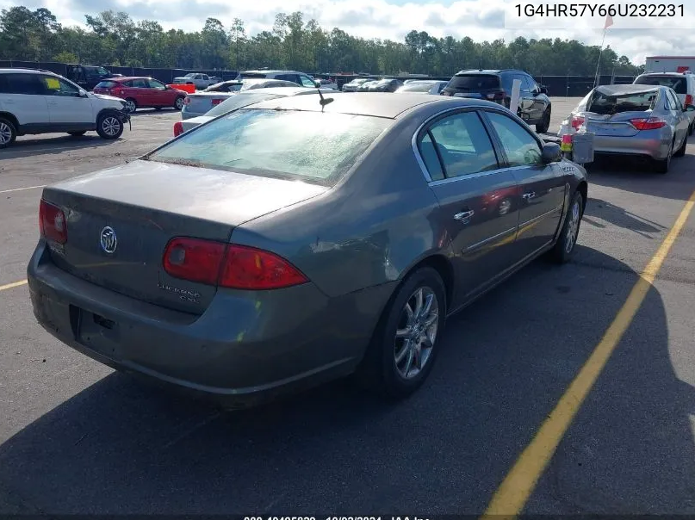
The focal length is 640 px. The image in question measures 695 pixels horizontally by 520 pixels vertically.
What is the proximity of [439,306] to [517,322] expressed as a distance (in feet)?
4.06

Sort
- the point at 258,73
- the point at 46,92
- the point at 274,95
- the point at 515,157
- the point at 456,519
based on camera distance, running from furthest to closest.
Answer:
the point at 258,73
the point at 46,92
the point at 274,95
the point at 515,157
the point at 456,519

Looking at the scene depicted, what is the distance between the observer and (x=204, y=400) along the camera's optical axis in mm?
2754

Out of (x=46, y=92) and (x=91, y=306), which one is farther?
(x=46, y=92)

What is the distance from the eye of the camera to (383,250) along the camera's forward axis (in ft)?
10.3

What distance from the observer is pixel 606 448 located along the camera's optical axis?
3148mm

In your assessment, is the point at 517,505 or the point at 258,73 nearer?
the point at 517,505

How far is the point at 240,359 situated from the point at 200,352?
17 cm

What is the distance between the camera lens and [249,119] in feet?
13.7

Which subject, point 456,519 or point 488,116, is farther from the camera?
point 488,116

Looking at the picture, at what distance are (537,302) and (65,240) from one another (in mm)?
3566

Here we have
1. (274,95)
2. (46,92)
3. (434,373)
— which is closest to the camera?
(434,373)

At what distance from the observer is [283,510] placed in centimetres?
267

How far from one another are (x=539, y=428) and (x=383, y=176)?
155cm

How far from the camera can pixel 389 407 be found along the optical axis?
3496 mm

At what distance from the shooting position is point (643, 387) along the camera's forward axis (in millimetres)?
3744

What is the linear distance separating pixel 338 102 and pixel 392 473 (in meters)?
2.39

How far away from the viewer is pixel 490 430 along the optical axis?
3.29 m

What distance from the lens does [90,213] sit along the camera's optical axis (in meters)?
3.09

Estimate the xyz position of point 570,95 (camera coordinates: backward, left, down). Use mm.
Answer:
(-47861, -16753, -12325)

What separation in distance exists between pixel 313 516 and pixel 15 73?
15.4 metres

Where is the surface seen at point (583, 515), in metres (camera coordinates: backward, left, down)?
(-2.68, -0.99, 1.07)

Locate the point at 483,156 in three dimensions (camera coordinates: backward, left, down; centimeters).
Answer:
(-431, -92, -70)
